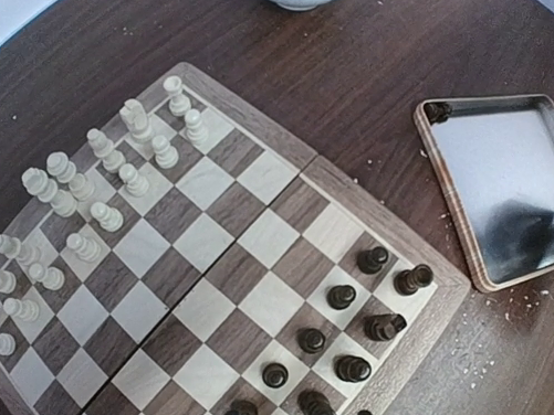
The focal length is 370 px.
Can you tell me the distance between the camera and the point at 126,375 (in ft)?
0.67

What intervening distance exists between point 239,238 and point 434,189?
6.31 inches

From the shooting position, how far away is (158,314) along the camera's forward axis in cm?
21.8

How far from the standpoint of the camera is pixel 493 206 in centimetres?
27.5

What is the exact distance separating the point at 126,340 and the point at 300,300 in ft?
0.37

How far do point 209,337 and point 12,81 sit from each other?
34.6 cm

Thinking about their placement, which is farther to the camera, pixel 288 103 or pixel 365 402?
pixel 288 103

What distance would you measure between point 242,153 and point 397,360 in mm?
173

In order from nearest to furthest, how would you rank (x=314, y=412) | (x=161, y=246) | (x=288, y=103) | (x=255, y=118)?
(x=314, y=412) → (x=161, y=246) → (x=255, y=118) → (x=288, y=103)

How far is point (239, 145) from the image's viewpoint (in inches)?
10.30

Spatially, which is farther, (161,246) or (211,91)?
(211,91)

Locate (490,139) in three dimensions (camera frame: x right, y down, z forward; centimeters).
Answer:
(19.3, -6.5, 29.9)

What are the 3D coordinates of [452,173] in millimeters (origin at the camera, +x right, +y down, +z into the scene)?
(145, -30, 284)

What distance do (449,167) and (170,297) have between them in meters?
0.24

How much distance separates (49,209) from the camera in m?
0.24

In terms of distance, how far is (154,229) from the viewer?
0.24m

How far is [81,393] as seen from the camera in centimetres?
19.7

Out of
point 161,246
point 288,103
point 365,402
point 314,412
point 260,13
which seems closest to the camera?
point 314,412

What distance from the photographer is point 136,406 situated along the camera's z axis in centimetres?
19.7

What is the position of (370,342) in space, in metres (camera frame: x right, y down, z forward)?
(0.058, 0.084, 0.215)

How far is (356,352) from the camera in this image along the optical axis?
0.21 m

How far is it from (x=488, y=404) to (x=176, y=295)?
0.785 feet
